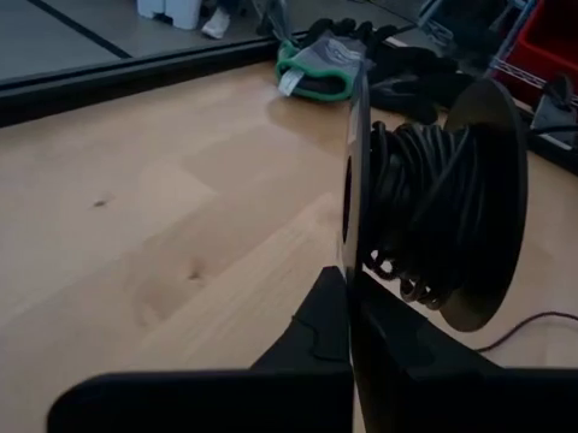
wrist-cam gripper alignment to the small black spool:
3.7 centimetres to the right; 4.7 centimetres up
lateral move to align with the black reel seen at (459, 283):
2.8 centimetres to the right
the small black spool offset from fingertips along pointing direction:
1.5 centimetres
